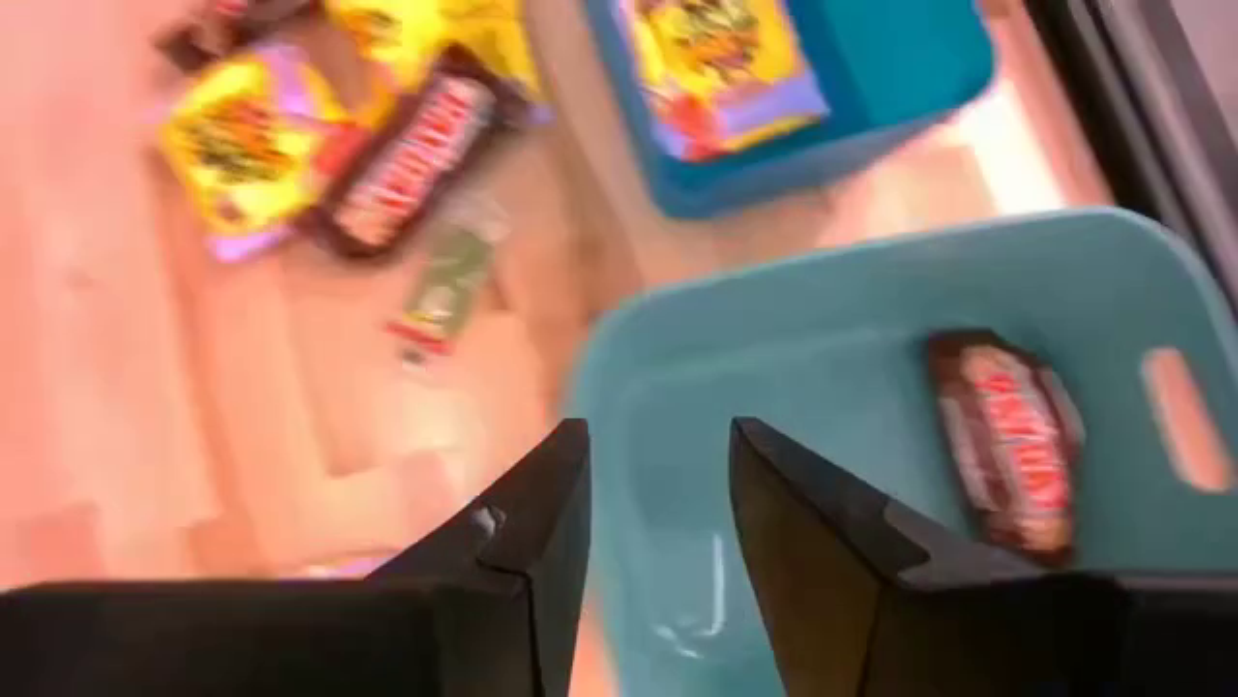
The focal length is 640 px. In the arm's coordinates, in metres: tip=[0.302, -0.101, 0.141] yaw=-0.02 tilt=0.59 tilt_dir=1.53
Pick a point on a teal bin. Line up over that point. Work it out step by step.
Teal bin: at (871, 332)
Going straight down, the gripper lands at: (639, 477)
Gap right in the image ≈ 0.096 m
Gap up in the image ≈ 0.058 m
Image right, in the arm's axes = (cos(yaw), sin(yaw)) = (cos(-0.02), sin(-0.02)) = (1.000, -0.020)
Image up, in the arm's axes = (-sin(yaw), cos(yaw)) = (0.020, 1.000)
Move = gap right × image right + gap up × image up = 0.096 × (1.000, -0.020) + 0.058 × (0.020, 1.000) = (0.097, 0.056) m
New position = tip + move = (0.302, -0.101) + (0.097, 0.056) = (0.399, -0.045) m
Length of the move = √(0.097² + 0.056²) = 0.112 m
Lined up before the move (within 0.02 m)? 0.112 ≥ 0.02, so no
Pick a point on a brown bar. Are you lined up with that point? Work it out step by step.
Brown bar: at (1006, 436)
Going straight down, the gripper lands at: (639, 477)
Gap right in the image ≈ 0.137 m
Gap up in the image ≈ 0.014 m
Image right, in the arm's axes = (cos(yaw), sin(yaw)) = (cos(-0.02), sin(-0.02)) = (1.000, -0.020)
Image up, in the arm's axes = (-sin(yaw), cos(yaw)) = (0.020, 1.000)
Move = gap right × image right + gap up × image up = 0.137 × (1.000, -0.020) + 0.014 × (0.020, 1.000) = (0.137, 0.011) m
New position = tip + move = (0.302, -0.101) + (0.137, 0.011) = (0.439, -0.090) m
Length of the move = √(0.137² + 0.011²) = 0.137 m
Lined up (within 0.02 m)? 0.137 ≥ 0.02, so no
